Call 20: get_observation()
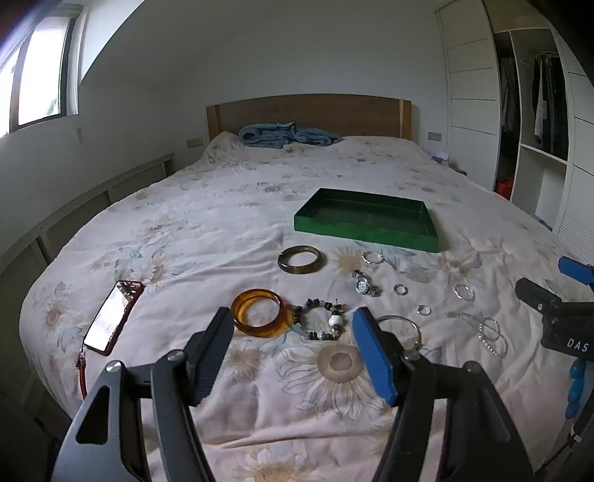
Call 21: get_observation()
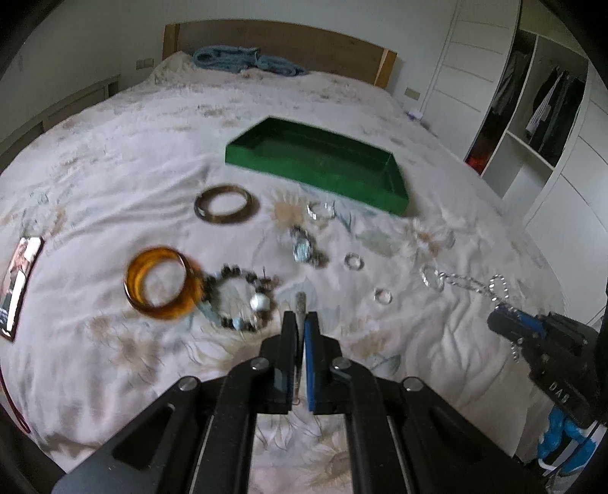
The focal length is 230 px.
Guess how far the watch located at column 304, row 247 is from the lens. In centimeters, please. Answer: The watch located at column 304, row 247 sits about 25.7 cm away.
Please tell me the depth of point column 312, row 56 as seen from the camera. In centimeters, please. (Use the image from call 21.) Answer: About 128.8 cm.
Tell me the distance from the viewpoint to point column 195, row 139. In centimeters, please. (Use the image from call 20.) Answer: 188.2 cm.
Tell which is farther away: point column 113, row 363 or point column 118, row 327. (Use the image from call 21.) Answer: That's point column 118, row 327.
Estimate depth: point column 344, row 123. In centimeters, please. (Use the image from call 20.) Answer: The depth is 172.2 cm.
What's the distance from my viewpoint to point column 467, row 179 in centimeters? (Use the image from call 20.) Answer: Somewhere near 93.9 cm.
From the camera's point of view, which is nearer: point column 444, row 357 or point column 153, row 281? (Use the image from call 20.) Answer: That would be point column 444, row 357.
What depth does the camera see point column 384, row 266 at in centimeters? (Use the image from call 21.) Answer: Roughly 26.9 cm.
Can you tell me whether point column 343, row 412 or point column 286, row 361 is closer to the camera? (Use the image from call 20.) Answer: Point column 343, row 412 is in front.
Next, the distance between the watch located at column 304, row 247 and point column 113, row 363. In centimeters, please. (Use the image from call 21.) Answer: Around 22.9 cm.
